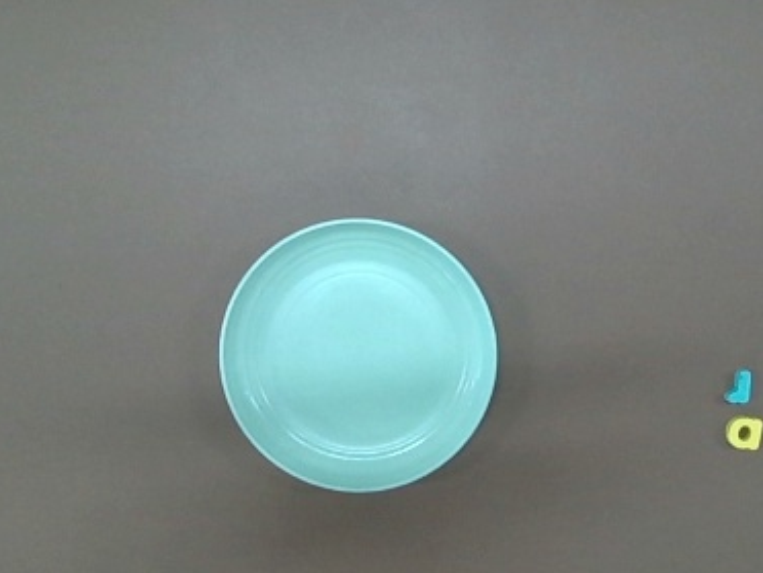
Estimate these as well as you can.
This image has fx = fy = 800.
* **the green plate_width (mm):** 198
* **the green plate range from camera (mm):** 586
